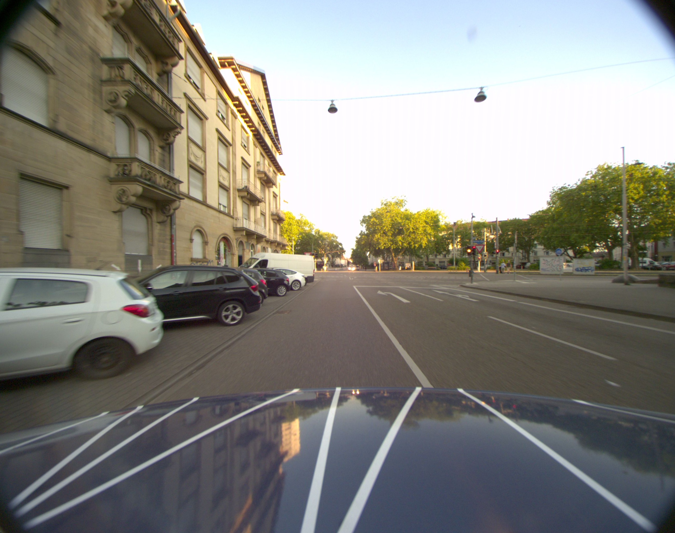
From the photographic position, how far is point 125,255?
33.2 feet

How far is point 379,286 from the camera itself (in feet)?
58.8

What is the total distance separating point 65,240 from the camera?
7791 mm

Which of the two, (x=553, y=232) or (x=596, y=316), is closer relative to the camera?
(x=596, y=316)

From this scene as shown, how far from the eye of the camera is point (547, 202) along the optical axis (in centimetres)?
5906

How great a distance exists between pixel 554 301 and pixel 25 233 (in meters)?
18.4

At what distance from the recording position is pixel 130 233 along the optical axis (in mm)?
10405

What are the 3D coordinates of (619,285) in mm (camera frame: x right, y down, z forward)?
(16892, 1013, 14265)

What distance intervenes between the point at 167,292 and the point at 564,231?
223 ft

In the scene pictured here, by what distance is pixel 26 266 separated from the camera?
6794mm

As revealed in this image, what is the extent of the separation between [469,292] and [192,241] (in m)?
16.6

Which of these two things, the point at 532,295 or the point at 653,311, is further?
the point at 532,295

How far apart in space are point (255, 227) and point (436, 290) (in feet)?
61.3

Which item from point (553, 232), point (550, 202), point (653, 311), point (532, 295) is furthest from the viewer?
point (550, 202)

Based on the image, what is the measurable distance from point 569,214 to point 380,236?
40.8 metres

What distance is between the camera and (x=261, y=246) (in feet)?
87.3

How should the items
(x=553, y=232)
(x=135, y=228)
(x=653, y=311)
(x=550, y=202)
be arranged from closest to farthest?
(x=653, y=311)
(x=135, y=228)
(x=553, y=232)
(x=550, y=202)

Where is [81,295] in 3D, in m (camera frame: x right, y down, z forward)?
(-3.45, 0.35, 3.18)

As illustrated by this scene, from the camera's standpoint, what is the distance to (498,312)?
8.00m

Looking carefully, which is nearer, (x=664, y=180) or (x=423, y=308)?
(x=423, y=308)

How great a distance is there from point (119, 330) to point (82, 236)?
800 cm

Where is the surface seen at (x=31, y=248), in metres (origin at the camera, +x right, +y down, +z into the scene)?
(-9.18, -0.60, 7.07)

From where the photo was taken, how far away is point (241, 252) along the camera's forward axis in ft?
72.5
